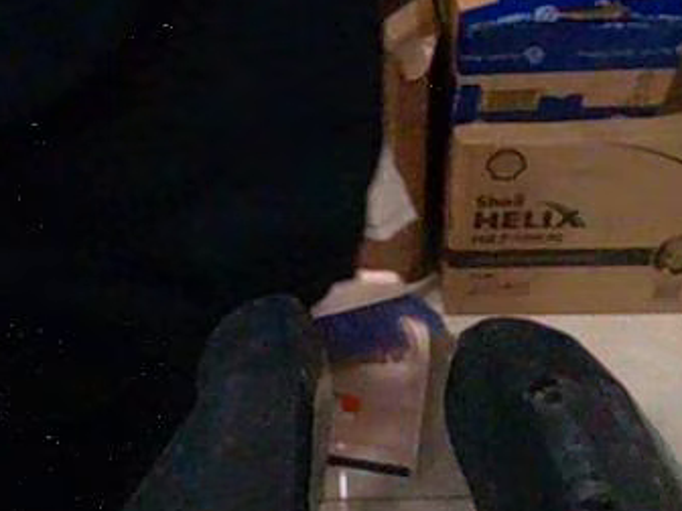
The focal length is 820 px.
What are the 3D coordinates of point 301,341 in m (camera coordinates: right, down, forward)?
(-0.004, 0.009, 0.085)

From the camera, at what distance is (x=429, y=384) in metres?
0.964

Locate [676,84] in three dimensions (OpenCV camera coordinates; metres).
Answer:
(0.386, -0.197, 0.952)

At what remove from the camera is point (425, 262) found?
105.2 centimetres

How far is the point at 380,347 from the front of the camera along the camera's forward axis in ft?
3.000

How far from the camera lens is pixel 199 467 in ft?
0.216

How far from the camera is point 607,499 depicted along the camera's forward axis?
0.203 feet

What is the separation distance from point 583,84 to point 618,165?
0.099 metres

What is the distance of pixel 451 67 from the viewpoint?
0.891 m

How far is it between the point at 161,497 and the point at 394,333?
863 millimetres

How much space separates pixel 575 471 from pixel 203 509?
29 millimetres

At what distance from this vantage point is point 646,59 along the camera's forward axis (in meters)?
0.869

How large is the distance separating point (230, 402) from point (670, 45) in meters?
0.888

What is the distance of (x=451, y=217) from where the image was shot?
37.94 inches

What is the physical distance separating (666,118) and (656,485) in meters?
0.929

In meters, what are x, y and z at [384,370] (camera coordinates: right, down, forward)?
(0.047, 0.128, 0.907)

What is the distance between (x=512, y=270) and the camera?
100.4 centimetres

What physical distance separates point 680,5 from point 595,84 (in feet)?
0.367
